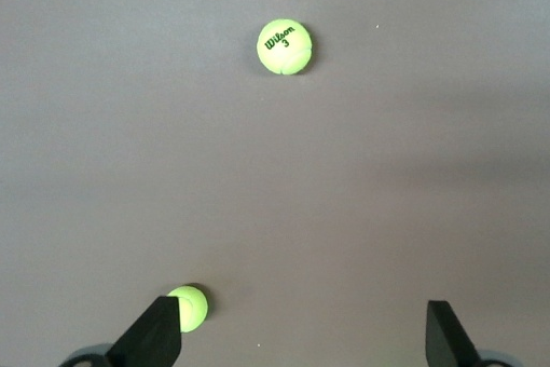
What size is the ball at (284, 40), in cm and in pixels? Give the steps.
Physical span ~ 6.7 cm
Edges: (284, 18), (284, 73)
Apparent span = 73 - 18 = 55 px
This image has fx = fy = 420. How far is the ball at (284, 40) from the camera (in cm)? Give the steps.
Depth = focal length * physical span / apparent span = 420 * 6.7 / 55 = 51.2 cm
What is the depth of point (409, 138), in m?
0.59
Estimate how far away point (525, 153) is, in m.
0.59
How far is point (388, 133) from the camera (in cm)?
59.0
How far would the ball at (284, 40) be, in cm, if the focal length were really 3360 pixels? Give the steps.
Depth = focal length * physical span / apparent span = 3360 * 6.7 / 55 = 409.3 cm
